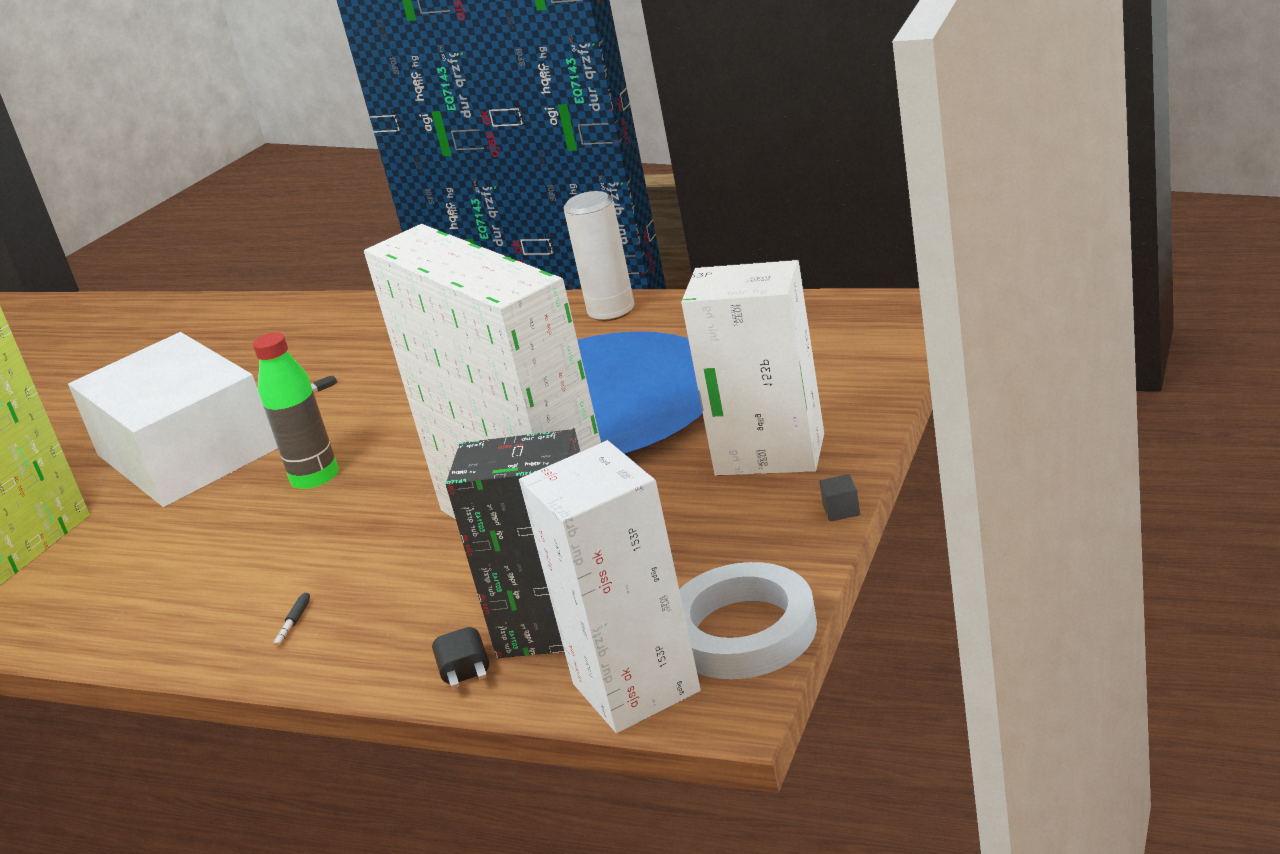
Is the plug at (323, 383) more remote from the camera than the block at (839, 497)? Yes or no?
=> Yes
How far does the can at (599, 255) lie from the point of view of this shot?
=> 1.70 meters
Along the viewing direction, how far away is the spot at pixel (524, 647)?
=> 1.25 meters
